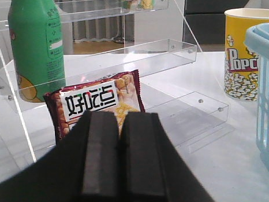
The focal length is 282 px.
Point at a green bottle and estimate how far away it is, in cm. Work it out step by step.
Pixel: (35, 28)
Opposite edges: (8, 24), (60, 17)
Apparent span = sqrt((60 - 8)^2 + (24 - 17)^2) = 52 px
Actual span: about 6.4 cm
Depth = focal length * actual span / apparent span = 282 * 6.4 / 52 = 34.7 cm
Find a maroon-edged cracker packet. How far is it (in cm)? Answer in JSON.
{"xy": [100, 106], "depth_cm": 37.5}
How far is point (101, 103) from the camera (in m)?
0.375
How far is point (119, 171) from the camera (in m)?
0.080
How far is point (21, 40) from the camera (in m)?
0.356
